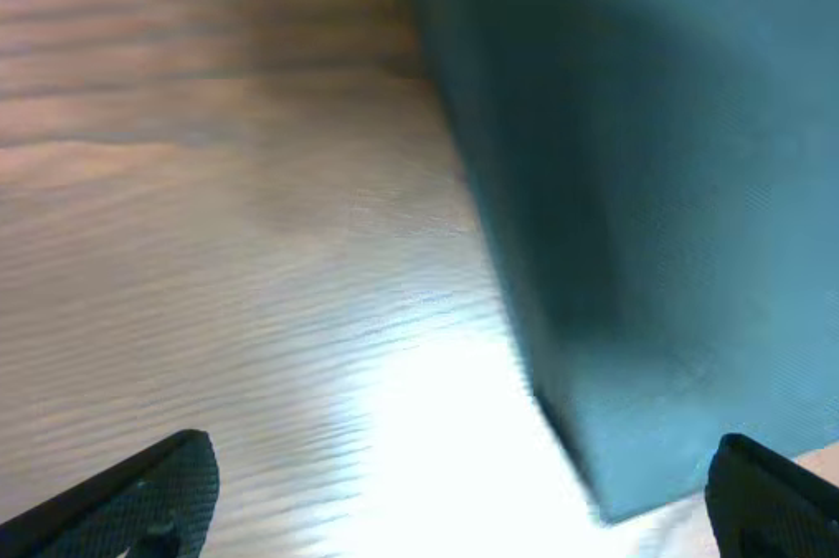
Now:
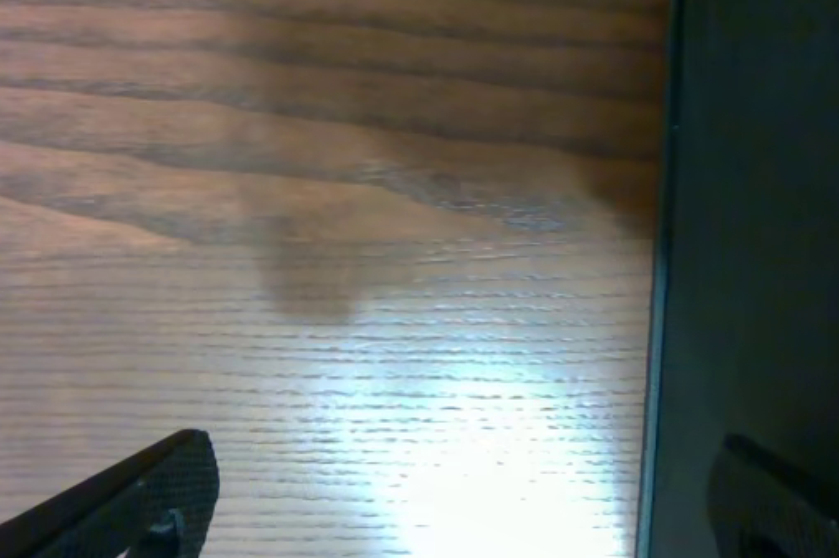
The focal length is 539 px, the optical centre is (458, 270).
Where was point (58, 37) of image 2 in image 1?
out of view
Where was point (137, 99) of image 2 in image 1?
out of view
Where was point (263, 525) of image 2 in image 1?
[61, 434]
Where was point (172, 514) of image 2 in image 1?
on the gripper
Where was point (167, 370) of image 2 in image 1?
out of view
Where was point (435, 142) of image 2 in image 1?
[93, 91]
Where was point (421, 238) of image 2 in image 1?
[108, 166]
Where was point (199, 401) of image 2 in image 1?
out of view
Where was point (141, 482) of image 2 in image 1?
on the gripper
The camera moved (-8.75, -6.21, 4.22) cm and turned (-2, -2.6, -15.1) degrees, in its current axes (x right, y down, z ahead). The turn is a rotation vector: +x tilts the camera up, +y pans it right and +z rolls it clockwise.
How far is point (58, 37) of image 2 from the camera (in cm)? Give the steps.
Same point in image 1: out of view, so can't triangulate
Depth by eye ≈ 13.1 cm
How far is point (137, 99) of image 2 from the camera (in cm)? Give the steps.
Same point in image 1: out of view, so can't triangulate
Depth by eye ≈ 13.4 cm
